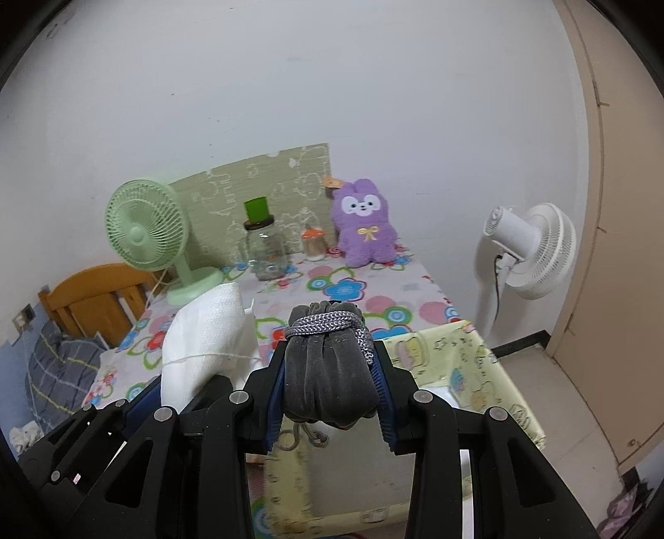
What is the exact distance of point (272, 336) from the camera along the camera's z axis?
1.354ft

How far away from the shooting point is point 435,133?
560 millimetres

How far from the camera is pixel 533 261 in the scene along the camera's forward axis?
0.517m

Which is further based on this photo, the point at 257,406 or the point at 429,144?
the point at 429,144

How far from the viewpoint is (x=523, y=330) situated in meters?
0.992

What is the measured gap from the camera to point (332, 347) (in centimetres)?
10.1

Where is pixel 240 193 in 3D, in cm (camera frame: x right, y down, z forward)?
(-23.6, -24.0, 62.1)

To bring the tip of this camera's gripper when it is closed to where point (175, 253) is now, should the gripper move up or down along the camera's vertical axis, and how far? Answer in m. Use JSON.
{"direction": "up", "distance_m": 0.104}

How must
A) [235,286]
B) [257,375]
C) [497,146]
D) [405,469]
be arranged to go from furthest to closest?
[497,146], [405,469], [235,286], [257,375]

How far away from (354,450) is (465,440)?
0.198 metres

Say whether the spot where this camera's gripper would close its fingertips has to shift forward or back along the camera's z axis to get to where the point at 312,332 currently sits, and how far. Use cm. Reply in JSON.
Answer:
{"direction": "back", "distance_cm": 2.3}

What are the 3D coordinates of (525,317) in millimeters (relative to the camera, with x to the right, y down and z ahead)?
(928, 159, 946)

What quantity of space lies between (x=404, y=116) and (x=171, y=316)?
2.504 feet

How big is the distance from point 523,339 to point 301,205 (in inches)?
49.43

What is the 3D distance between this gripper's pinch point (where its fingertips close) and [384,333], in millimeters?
265

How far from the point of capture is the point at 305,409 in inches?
3.47

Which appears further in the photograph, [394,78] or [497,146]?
[497,146]

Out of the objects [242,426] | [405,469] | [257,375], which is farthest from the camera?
[405,469]

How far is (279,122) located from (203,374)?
0.620m

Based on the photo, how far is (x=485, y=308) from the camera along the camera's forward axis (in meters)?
0.859

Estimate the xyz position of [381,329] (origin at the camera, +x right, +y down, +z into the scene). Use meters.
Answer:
(0.079, 0.071, 0.387)

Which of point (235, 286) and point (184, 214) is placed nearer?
point (235, 286)

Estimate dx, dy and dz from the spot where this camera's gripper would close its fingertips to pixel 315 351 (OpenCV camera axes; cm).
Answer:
(-0.7, -0.9, -2.9)

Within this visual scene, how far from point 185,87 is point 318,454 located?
0.824 meters

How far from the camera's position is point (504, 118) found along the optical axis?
1.697 ft

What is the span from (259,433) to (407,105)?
0.719m

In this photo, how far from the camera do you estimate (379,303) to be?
447mm
